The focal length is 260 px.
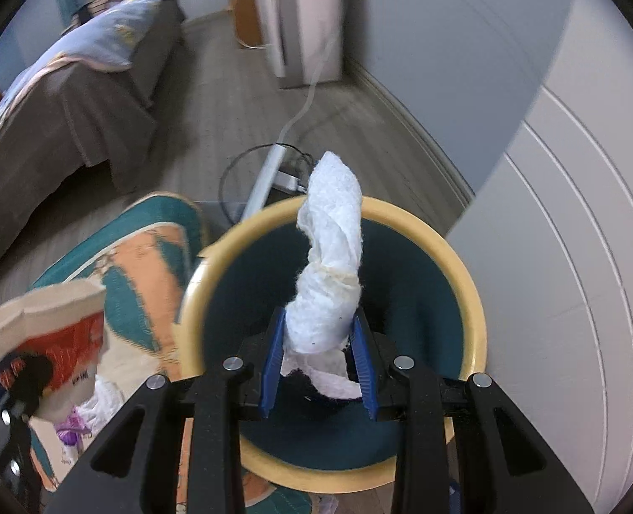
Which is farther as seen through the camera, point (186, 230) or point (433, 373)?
point (186, 230)

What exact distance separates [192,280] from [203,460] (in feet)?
0.611

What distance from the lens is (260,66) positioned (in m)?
0.907

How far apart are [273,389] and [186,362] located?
13.9 centimetres

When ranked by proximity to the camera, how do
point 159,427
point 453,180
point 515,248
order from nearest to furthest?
point 159,427, point 515,248, point 453,180

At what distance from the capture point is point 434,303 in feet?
0.807

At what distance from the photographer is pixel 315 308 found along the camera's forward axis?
107 millimetres

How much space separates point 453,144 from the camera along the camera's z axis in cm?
48.2

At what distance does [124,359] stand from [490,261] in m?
0.443

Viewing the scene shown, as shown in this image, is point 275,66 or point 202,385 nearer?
point 202,385

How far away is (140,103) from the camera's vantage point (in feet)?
2.042

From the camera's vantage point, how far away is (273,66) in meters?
0.801

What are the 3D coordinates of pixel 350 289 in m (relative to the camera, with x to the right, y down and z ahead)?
(0.015, 0.014, 0.109)

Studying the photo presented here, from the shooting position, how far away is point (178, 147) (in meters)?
0.692

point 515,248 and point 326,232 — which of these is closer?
point 326,232

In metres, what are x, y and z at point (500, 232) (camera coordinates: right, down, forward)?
(0.208, -0.027, 0.237)

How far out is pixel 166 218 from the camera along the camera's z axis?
0.948 feet

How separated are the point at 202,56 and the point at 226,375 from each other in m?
1.706

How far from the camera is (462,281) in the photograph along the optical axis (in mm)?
204

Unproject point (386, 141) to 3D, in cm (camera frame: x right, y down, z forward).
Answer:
(19.5, -32.0, 64.7)

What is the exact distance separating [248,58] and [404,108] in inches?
35.13

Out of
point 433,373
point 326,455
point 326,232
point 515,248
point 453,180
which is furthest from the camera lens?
point 453,180

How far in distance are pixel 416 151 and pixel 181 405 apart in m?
0.714
